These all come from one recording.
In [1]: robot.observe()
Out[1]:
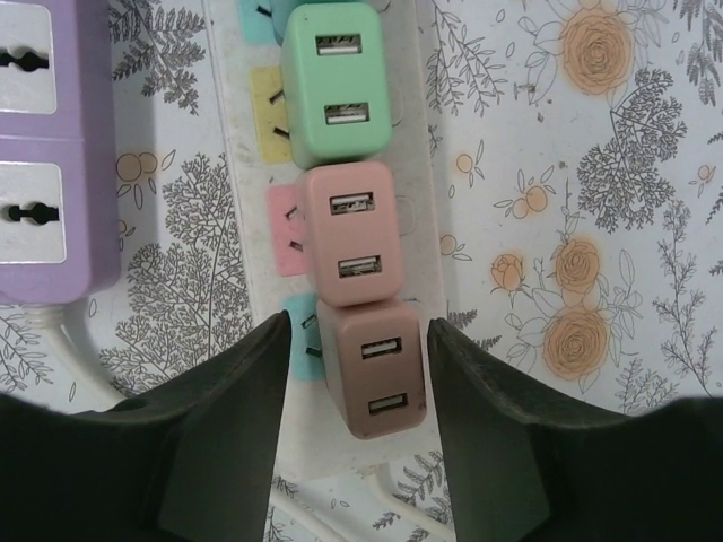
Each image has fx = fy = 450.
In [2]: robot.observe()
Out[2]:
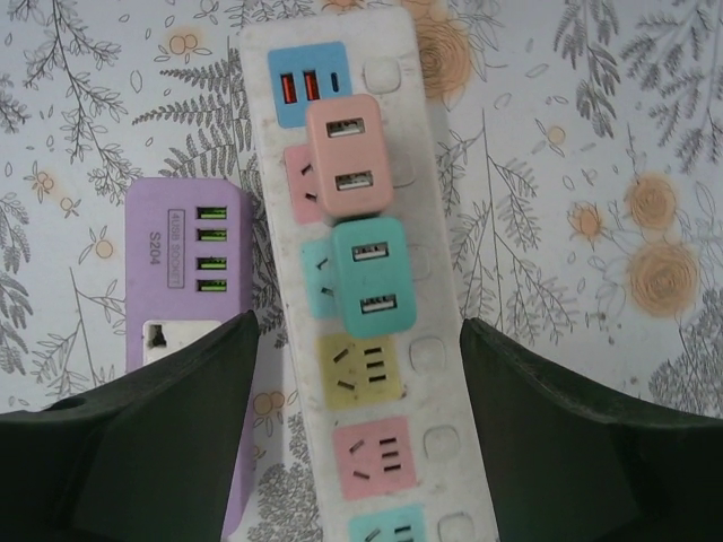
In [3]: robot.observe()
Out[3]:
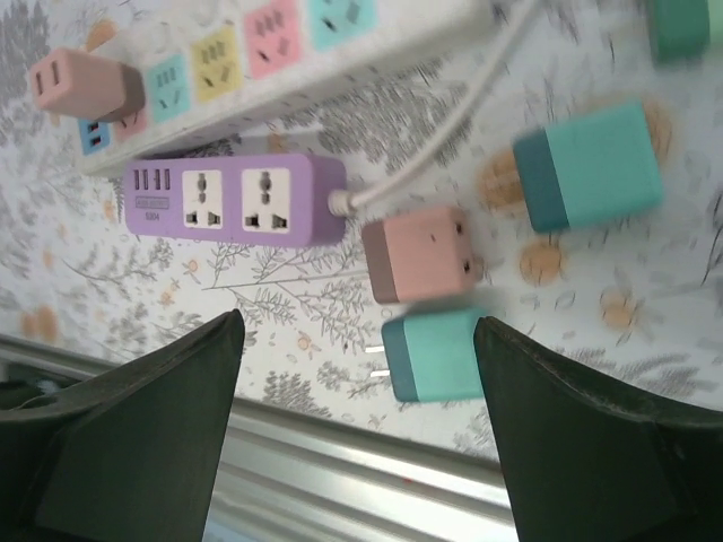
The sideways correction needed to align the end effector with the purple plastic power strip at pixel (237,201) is 7cm to the left.
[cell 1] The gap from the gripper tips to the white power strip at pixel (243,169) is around 7cm.
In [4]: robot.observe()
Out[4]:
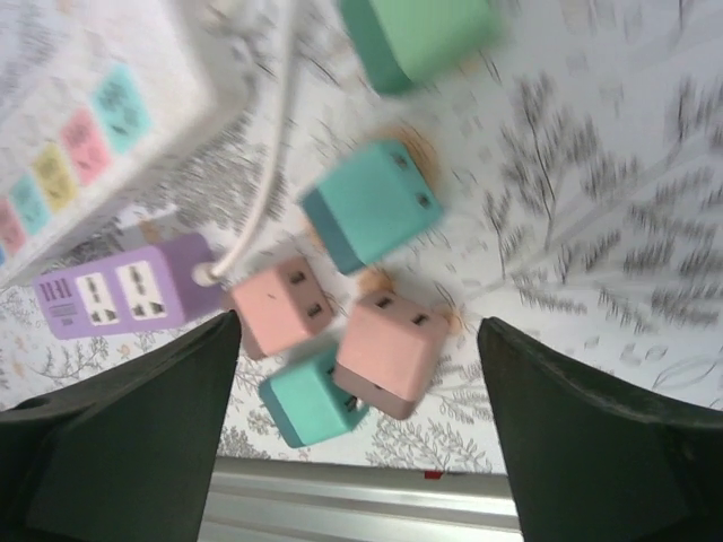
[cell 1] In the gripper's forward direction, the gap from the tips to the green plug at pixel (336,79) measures 3cm.
